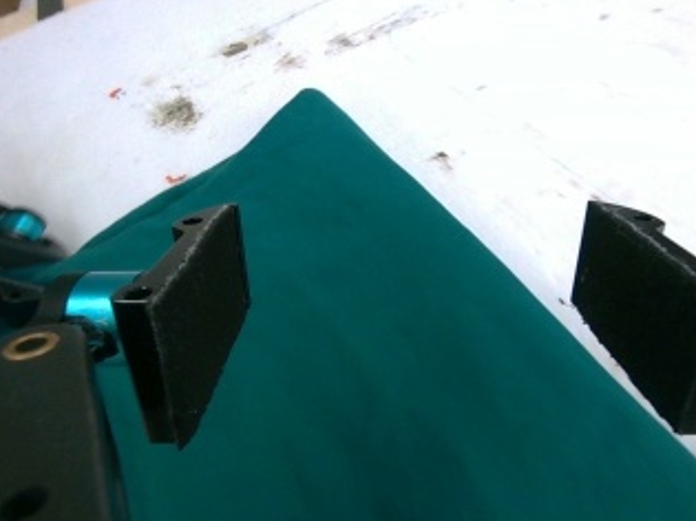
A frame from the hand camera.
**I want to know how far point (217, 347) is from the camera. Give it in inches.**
3.8

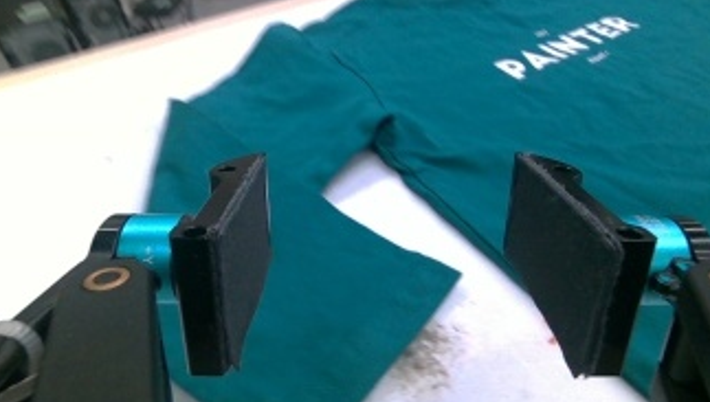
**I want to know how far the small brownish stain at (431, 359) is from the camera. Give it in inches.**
7.2

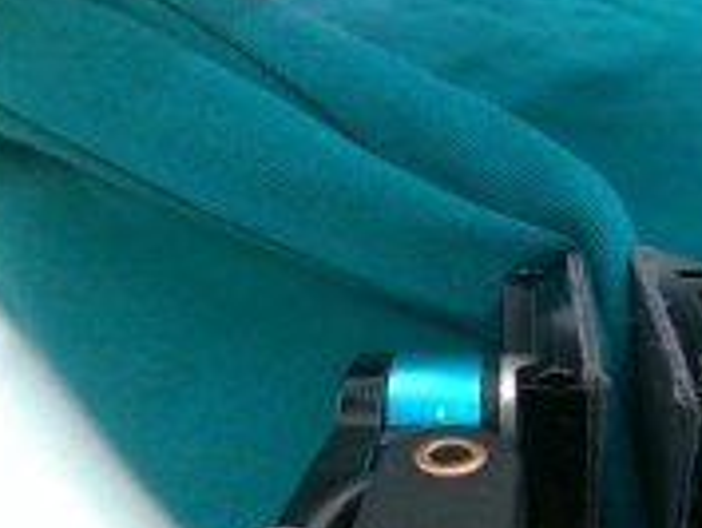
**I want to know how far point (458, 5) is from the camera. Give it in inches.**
9.8

